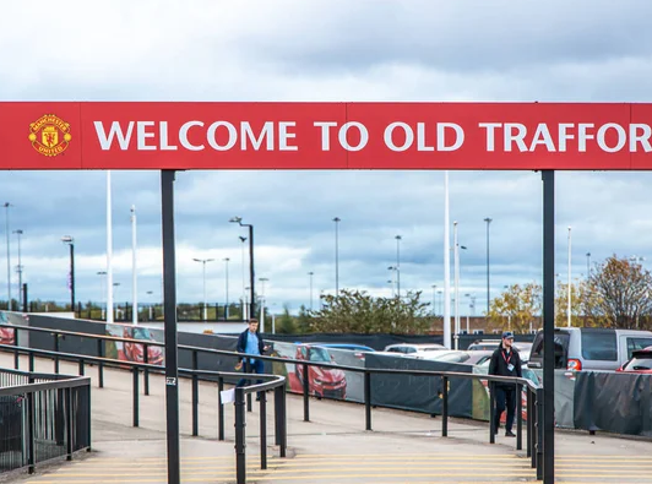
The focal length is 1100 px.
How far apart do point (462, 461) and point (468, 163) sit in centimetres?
580

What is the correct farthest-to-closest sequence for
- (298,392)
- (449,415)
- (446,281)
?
(446,281), (298,392), (449,415)

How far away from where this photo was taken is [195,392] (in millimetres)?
16121

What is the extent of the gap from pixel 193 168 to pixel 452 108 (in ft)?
7.01

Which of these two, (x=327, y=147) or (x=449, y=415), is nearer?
(x=327, y=147)

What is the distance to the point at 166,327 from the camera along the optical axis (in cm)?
835

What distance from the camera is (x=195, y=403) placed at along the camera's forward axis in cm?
1609

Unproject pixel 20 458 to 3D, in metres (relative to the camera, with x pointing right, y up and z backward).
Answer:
(-3.46, -2.45, -12.42)

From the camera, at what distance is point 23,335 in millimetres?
31667

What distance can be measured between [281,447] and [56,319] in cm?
2053

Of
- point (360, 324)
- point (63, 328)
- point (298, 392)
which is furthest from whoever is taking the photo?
point (360, 324)

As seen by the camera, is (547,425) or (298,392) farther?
(298,392)

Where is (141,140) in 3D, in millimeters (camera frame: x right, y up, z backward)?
(-1458, 804, -8677)

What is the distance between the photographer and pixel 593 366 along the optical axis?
21805 millimetres

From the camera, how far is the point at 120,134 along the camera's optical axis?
8663mm

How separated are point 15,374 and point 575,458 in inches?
297

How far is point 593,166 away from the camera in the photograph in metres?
8.82

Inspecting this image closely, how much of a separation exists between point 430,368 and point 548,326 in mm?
12199

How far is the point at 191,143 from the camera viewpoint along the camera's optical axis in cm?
868

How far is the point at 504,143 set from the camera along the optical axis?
875cm

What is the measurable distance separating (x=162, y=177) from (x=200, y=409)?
11.6 meters

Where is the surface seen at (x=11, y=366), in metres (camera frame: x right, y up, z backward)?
(-7.73, -3.07, -27.03)
